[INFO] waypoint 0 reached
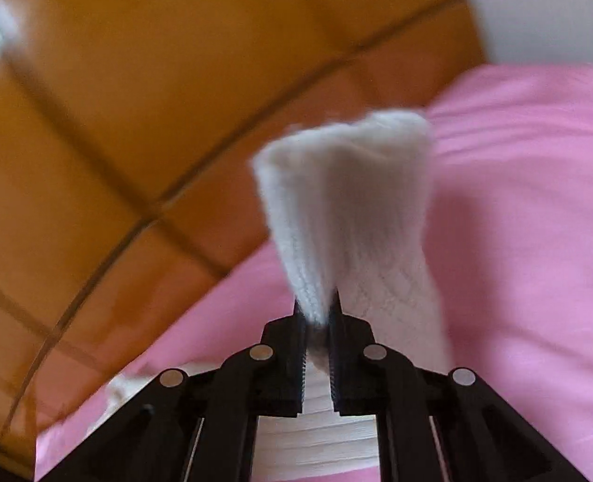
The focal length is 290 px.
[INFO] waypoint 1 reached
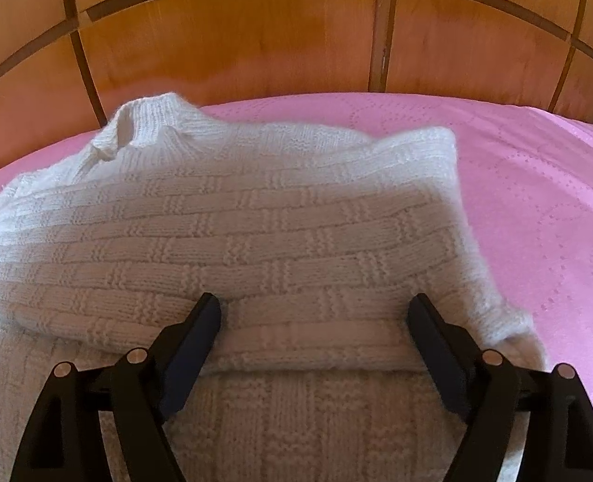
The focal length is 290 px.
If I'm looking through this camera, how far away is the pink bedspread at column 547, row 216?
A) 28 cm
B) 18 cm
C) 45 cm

B) 18 cm

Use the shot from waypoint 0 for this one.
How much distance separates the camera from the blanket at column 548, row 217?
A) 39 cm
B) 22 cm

B) 22 cm

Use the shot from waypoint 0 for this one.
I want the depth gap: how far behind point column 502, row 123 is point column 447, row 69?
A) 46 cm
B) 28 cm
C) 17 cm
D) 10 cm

C) 17 cm

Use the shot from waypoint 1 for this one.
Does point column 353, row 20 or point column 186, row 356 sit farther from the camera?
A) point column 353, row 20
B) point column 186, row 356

A) point column 353, row 20

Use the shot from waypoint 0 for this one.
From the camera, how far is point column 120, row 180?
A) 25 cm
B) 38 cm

B) 38 cm

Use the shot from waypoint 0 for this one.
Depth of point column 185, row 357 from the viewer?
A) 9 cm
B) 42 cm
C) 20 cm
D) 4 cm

B) 42 cm

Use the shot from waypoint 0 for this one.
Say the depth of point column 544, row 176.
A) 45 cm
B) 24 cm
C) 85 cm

B) 24 cm

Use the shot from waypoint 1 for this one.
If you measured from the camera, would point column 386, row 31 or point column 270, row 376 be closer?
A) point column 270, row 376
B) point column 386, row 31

A) point column 270, row 376

